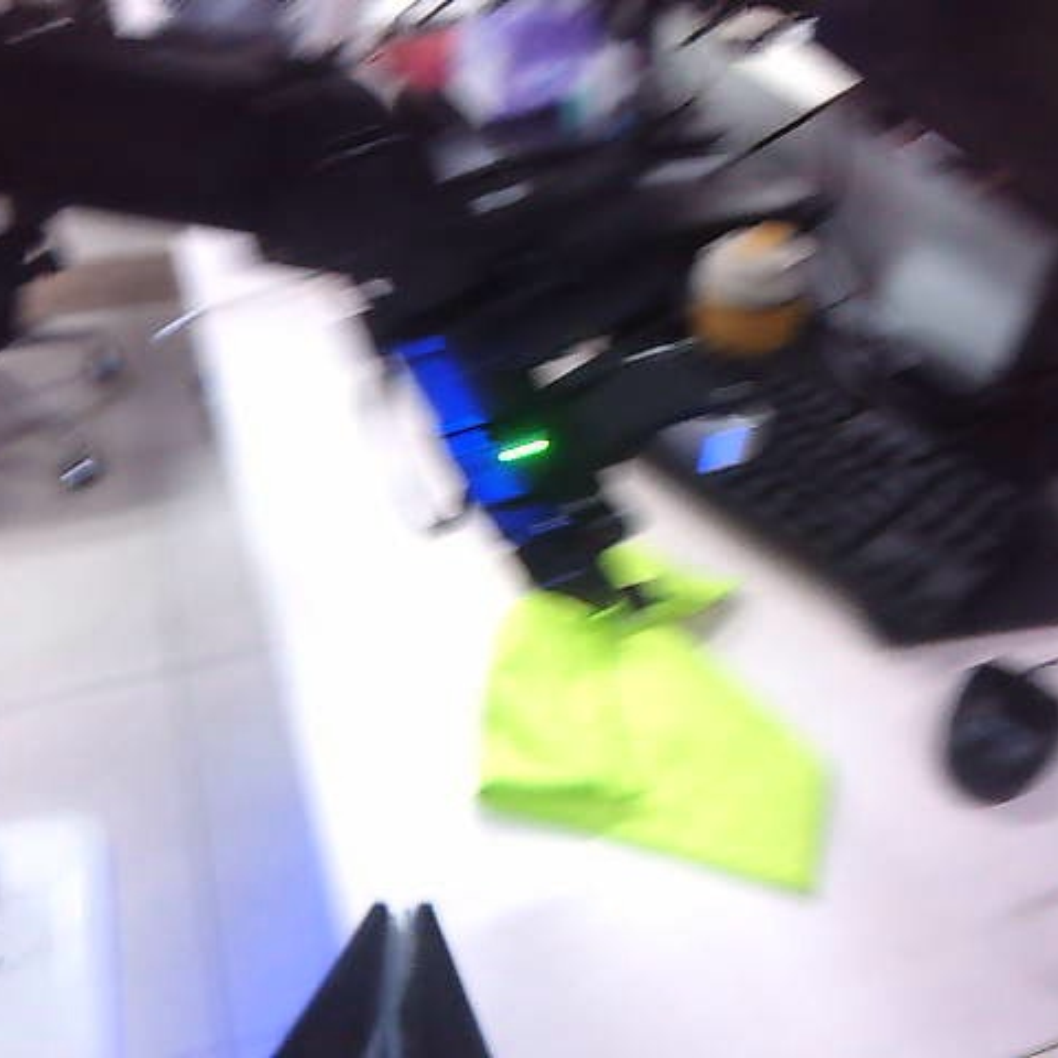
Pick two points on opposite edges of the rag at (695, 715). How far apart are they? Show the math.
Real span ≈ 19.1 cm
Endpoints: (490, 663), (811, 745)
Apparent span = sqrt((811 - 490)^2 + (745 - 663)^2) = 331 px
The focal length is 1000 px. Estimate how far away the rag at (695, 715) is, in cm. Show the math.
Distance from the camera = focal length * real span / apparent span = 1000 * 19.1 / 331 = 57.7 cm
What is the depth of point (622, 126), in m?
1.111
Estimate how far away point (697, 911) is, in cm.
51.7
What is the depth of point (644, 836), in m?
0.545
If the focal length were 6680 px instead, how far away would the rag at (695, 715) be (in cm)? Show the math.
Distance from the camera = focal length * real span / apparent span = 6680 * 19.1 / 331 = 385.5 cm
